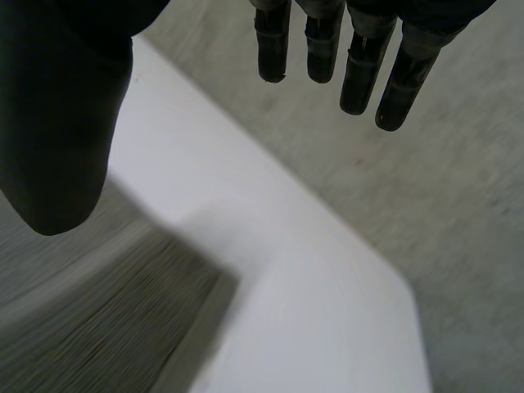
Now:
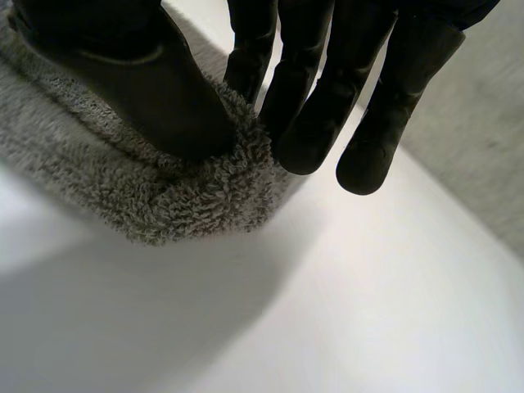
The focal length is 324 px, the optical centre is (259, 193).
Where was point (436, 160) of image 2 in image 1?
[314, 176]
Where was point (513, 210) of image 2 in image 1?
[381, 219]
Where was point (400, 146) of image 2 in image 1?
[281, 165]
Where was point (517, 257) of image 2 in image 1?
[388, 262]
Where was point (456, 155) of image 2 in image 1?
[330, 172]
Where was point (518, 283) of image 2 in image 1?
[385, 290]
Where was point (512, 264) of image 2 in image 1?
[383, 270]
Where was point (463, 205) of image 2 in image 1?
[340, 217]
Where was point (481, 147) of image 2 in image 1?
[350, 164]
